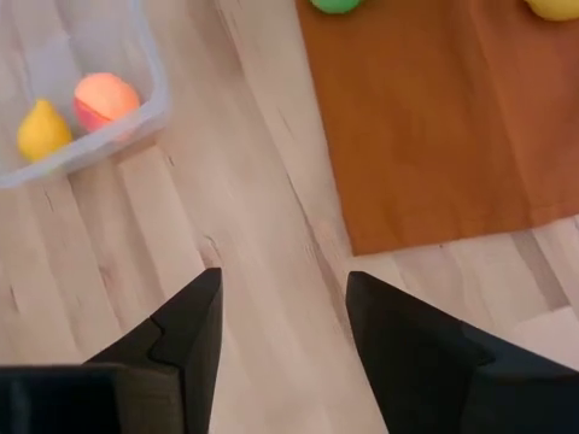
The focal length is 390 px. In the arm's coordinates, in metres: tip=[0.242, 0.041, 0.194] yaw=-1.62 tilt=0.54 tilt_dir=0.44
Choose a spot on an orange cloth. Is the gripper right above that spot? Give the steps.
Orange cloth: at (474, 92)
Spot straight below the gripper: (326, 274)
Error right in the picture ≈ 0.109 m
Error up in the picture ≈ 0.131 m
Picture right, in the arm's axes = (cos(yaw), sin(yaw)) = (cos(-1.62), sin(-1.62)) = (-0.049, -0.999)
Picture up, in the arm's axes = (-sin(yaw), cos(yaw)) = (0.999, -0.049)
Move = error right × picture right + error up × picture up = 0.109 × (-0.049, -0.999) + 0.131 × (0.999, -0.049) = (0.126, -0.115) m
Goal = tip + move = (0.242, 0.041) + (0.126, -0.115) = (0.368, -0.074) m
Length of the move = √(0.126² + (-0.115)²) = 0.171 m
Lined up (within 0.02 m)? 0.171 ≥ 0.02, so no
